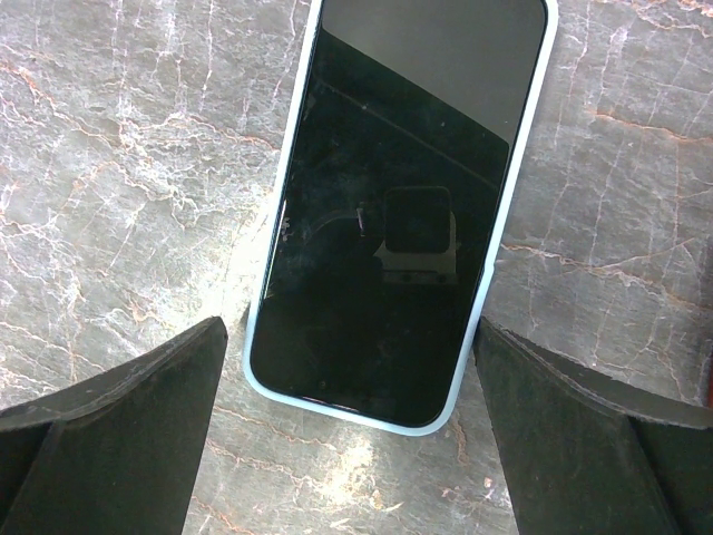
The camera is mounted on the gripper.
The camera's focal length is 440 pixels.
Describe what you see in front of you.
A phone with a dark, glossy screen and a pale blue edge lies on a grey, veined surface. The two dark fingers of my gripper are on either side of its lower end. A sliver of something dark and reddish shows at the right edge of the view.
Distance from camera to point (x=192, y=129): does it exceed 3 inches?
yes
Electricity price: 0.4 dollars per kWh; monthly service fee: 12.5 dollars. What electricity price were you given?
The electricity price I was given is 0.4 dollars per kWh.
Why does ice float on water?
Ice floats because water expands as it freezes, making ice less dense than liquid water.
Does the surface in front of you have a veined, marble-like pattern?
Yes, the surface has a veined, marble-like pattern.
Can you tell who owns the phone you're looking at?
No, I can't tell from the photo who owns the phone.
